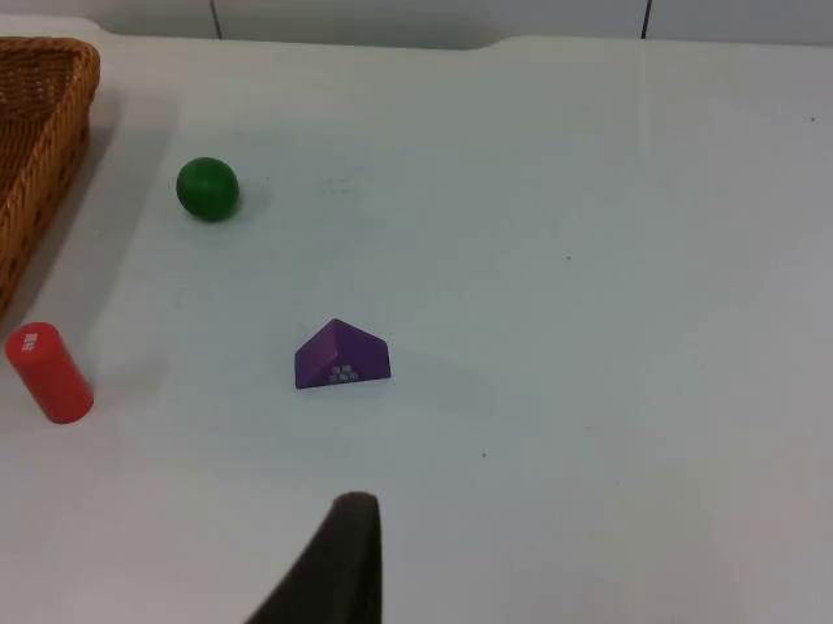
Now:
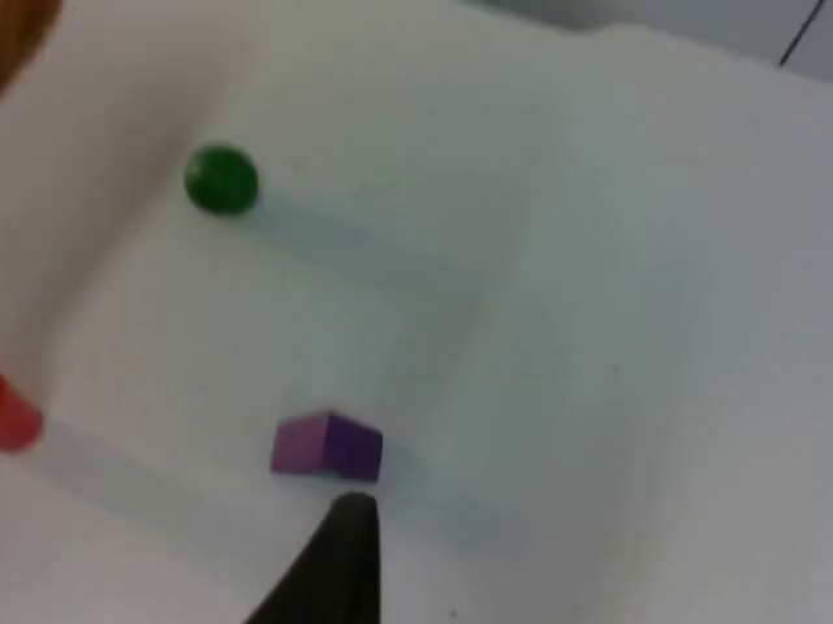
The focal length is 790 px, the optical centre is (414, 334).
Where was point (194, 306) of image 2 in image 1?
[205, 287]
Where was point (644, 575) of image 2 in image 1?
[640, 392]
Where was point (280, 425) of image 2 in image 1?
[298, 351]
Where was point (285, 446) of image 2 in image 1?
[304, 362]
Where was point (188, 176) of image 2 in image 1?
[180, 185]
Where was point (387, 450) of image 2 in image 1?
[392, 354]
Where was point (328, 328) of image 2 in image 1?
[322, 279]
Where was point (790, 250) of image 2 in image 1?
[691, 149]
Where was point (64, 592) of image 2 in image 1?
[133, 510]
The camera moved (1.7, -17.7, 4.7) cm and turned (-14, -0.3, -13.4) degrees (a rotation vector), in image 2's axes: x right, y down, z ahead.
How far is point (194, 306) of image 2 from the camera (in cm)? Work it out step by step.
Match in image 1: (205, 287)
Lens distortion: small
With the camera's turn undone = (205, 287) rotated by (14, 0.3, 13.4) degrees = (239, 38)
Parallax in y = 38 − 306 = -268 px
Pixels from centre = 38 − 334 = -296 px
Depth = (focal length × move down − pixels from centre × move ahead) / parallax = (790 × (-17.7) − (-296) × 4.7) / (-268) = (-13983 − (-1391.2)) / (-268) = -12591.8 / (-268) = 47.0 cm
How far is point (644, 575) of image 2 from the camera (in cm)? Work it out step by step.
Match in image 1: (640, 392)
Lens distortion: small
With the camera's turn undone = (640, 392) rotated by (14, 0.3, 13.4) degrees = (648, 251)
Parallax in y = 251 − 575 = -324 px
Pixels from centre = 251 − 334 = -83 px
Depth = (focal length × move down − pixels from centre × move ahead) / parallax = (790 × (-17.7) − (-83) × 4.7) / (-324) = (-13983 − (-390.1)) / (-324) = -13592.9 / (-324) = 42.0 cm
